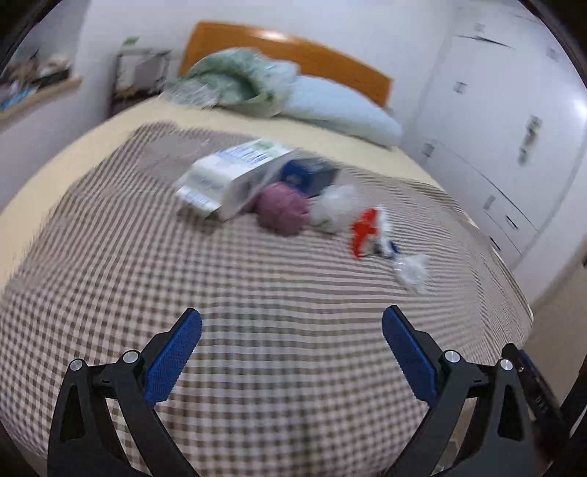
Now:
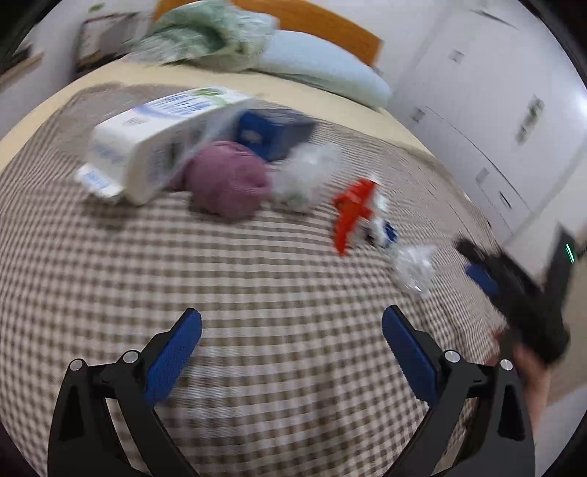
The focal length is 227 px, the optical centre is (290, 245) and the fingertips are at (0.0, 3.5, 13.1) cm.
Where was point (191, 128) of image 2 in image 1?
[259, 172]
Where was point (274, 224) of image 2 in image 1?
[312, 238]
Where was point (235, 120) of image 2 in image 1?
[282, 167]
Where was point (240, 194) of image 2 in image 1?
[293, 217]
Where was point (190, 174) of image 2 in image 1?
[259, 203]
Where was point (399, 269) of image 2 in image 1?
[398, 271]
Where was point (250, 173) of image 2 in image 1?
[299, 204]
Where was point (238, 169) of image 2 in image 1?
[291, 201]
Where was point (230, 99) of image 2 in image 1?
[279, 151]
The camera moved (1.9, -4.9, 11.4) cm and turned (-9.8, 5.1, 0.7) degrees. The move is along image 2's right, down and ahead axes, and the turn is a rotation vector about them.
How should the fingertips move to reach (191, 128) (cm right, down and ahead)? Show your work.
Match in image 1: (259, 172)
Lens distortion: too large to triangulate
Depth ≈ 18.1 cm
Right of the camera ≈ -9.5 cm
Down from the camera ≈ -11.3 cm
Offset = (right, down, depth) − fingertips = (-9.5, -11.3, 18.1) − (0.0, 3.5, 13.1) = (-9.5, -14.8, 5.0) cm
Between the fingers? no
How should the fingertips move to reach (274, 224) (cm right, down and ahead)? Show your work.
Match in image 1: (312, 238)
Lens distortion: small
With the camera's turn undone = (312, 238) rotated by (9.8, -5.1, -0.7) degrees = (292, 198)
Parallax in y = 198 − 224 = -26 px
Pixels from centre = 198 − 245 = -47 px
Depth = (focal length × move down − pixels from centre × move ahead) ÷ parallax = (227 × (-4.9) − (-47) × 11.4) ÷ (-26) = (-1112.3 − (-535.8)) ÷ (-26) = -576.5 ÷ (-26) = 22.2 cm
Right of the camera = (x − centre x) × depth ÷ focal length = (274 − 290) × 22.2 ÷ 227 = -1.6 cm
Down from the camera = (y − centre y) × depth ÷ focal length = (224 − 245) × 22.2 ÷ 227 = -2.1 cm
Offset = (right, down, depth) − fingertips = (-1.6, -2.1, 22.2) − (0.0, 3.5, 13.1) = (-1.6, -5.6, 9.1) cm
Between the fingers? no
